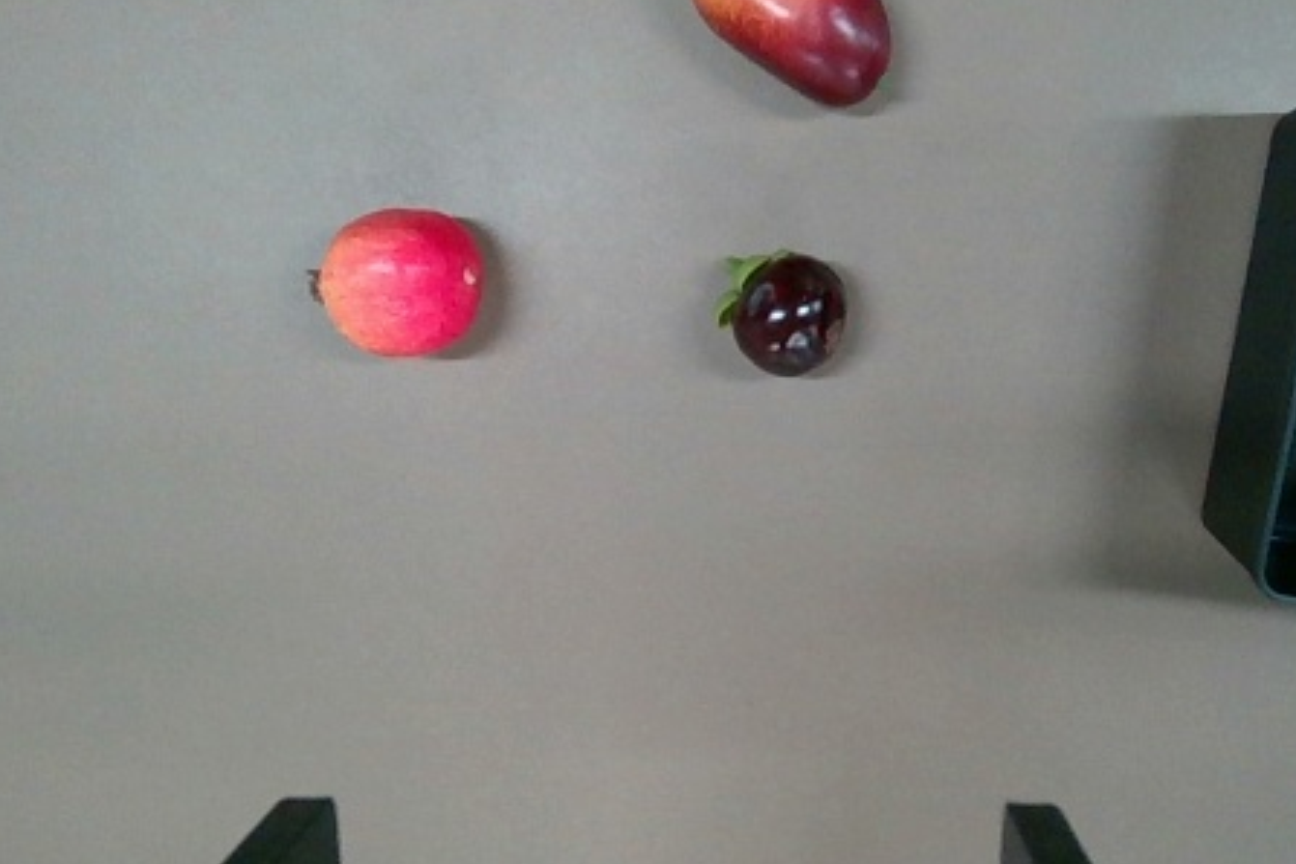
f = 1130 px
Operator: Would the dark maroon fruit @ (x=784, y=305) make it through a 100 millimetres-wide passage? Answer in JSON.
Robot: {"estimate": true}
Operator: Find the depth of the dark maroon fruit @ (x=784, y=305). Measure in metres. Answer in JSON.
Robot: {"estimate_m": 0.548}
